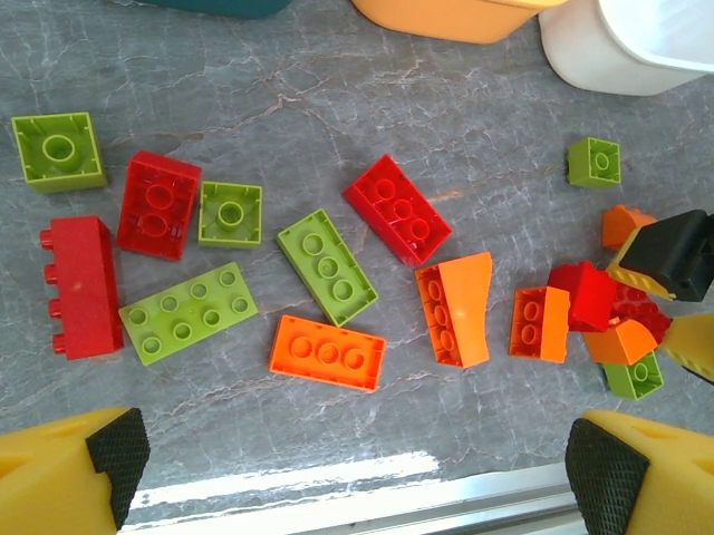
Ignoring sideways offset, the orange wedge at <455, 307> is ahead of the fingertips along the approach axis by 15.5 cm.
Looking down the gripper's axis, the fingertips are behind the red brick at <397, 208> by 19.2 cm.
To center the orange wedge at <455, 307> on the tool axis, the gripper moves 5.8 cm right and 6.1 cm down.
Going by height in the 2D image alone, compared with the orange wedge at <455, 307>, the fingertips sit lower.
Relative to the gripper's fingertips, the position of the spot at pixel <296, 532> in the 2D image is lower.
